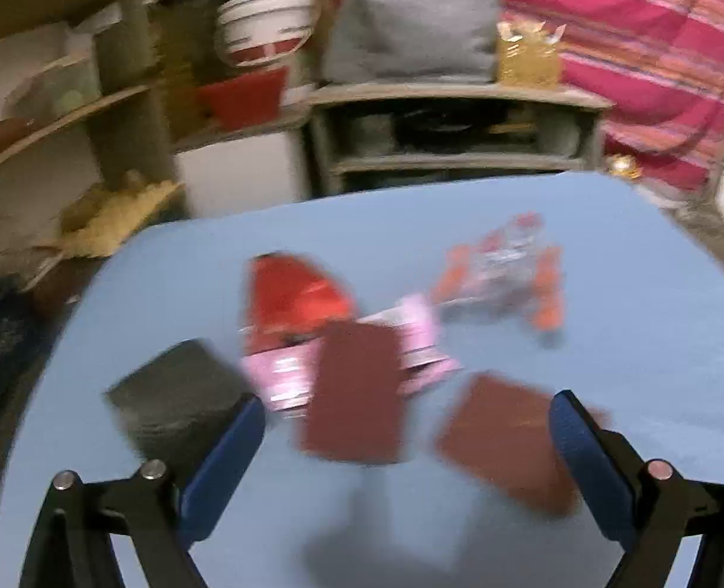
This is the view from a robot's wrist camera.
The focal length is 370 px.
Estimate the distance from the camera to the blue table located at (671, 351).
Approx. 19.1cm

Depth-wise, the pink wrapper located at (280, 368) or the black packet located at (179, 404): which comes first?
The black packet

Quick one: depth of the red wrapper located at (292, 297)?
Approx. 23.4cm

I want the depth gap: how far behind the spot at pixel (304, 245) is the spot at pixel (376, 110)?
Approx. 54.5cm

Work out how far the spot at pixel (192, 132) is from the camera's viewpoint.
Approx. 86.1cm

Could you check if the spot at pixel (435, 454) is closer to the camera than 11cm? Reply YES or NO.
NO

How much further from the camera does the spot at pixel (282, 148) appear to be than the spot at pixel (186, 390)?
Approx. 58.9cm

